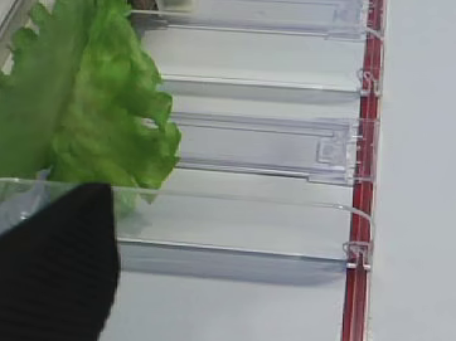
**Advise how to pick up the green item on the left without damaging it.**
Grip it lightly, because its thin, frilly leaf could tear or bruise if squeezed.

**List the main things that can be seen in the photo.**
The photo shows lettuce, clear plastic pieces, a red strip, a white surface and a dark shape in the lower-left corner.

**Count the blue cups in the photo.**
There are no blue cups in the photo.

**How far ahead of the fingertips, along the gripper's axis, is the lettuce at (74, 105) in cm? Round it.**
16 centimeters.

